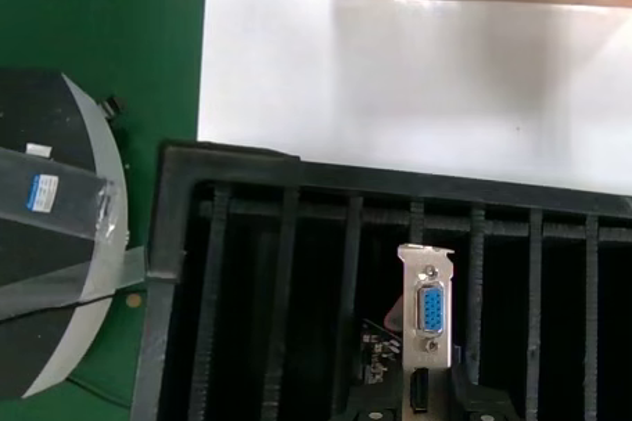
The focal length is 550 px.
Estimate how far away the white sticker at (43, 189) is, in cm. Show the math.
Physical size ≈ 5.9 cm
Opposite edges: (38, 212), (47, 175)
Apparent size = √((47 - 38)² + (212 - 175)²) = 38 px
Depth = focal length · physical size / apparent size = 550 · 5.9 / 38 = 85.4 cm
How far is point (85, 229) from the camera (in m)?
0.836
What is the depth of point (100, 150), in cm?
89.0
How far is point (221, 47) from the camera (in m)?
0.460
